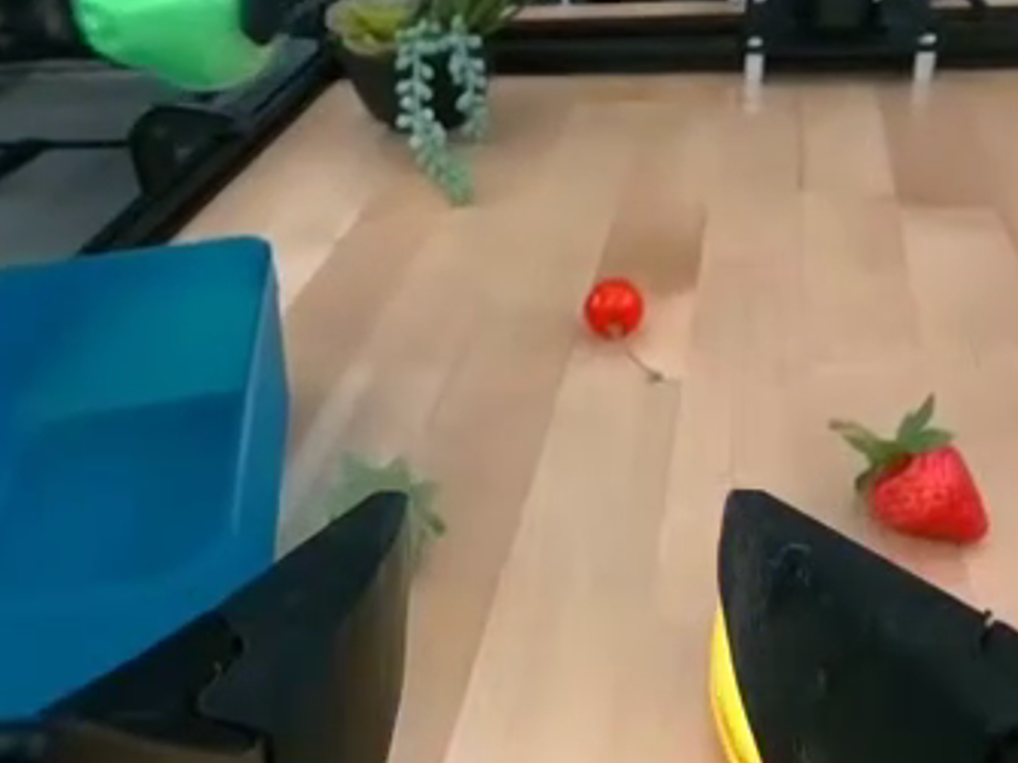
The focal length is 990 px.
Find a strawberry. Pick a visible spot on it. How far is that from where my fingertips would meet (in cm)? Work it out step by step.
Where the fingertips would meet: pixel (574, 537), depth ≈ 11.0 cm
Strawberry: pixel (916, 481), depth ≈ 29.9 cm
Ahead = object depth - fingertip depth = 29.9 - 11.0 = 18.9 cm
Right of the fingertips ≈ 12.2 cm
Down from the fingertips ≈ 1.7 cm
Distance = √(ahead² + right² + down²) = √(18.9² + 12.2² + 1.7²) = 22.6 cm
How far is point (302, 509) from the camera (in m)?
0.351
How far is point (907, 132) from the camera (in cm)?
56.5
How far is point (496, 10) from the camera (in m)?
0.603
